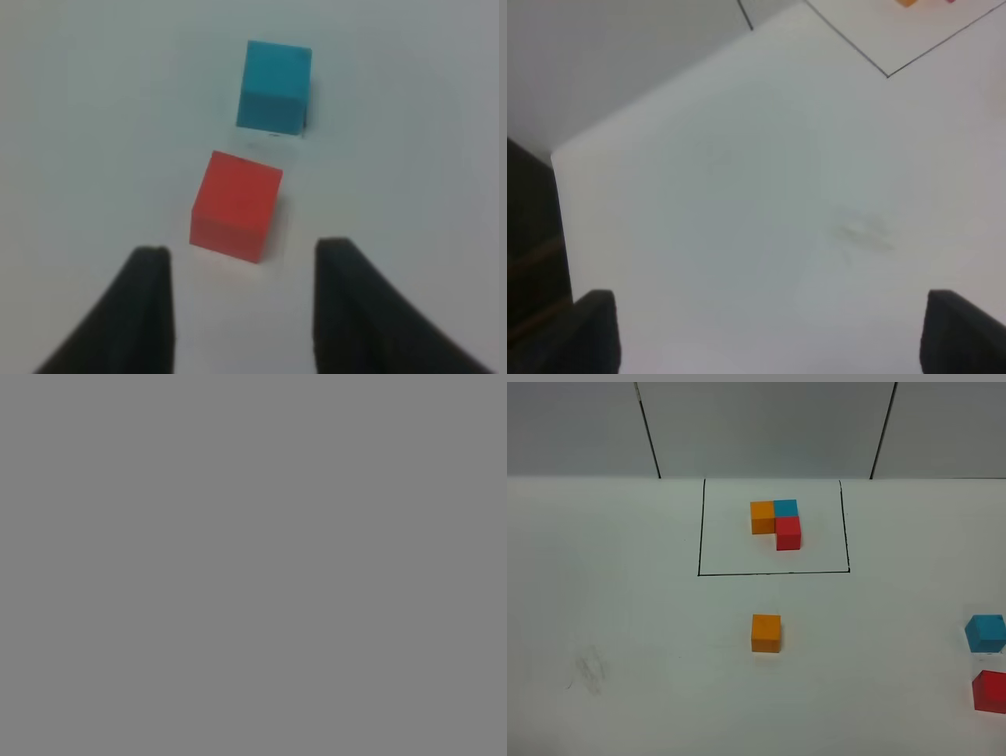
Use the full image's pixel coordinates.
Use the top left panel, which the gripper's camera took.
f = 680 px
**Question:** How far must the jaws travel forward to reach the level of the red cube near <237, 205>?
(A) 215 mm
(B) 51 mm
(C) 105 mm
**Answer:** (A)

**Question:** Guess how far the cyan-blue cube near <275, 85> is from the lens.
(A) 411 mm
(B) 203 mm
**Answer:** (A)

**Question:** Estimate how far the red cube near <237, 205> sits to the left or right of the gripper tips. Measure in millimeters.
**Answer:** Right: 16 mm.

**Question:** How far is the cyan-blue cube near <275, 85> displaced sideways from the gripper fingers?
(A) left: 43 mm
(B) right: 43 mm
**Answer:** (B)

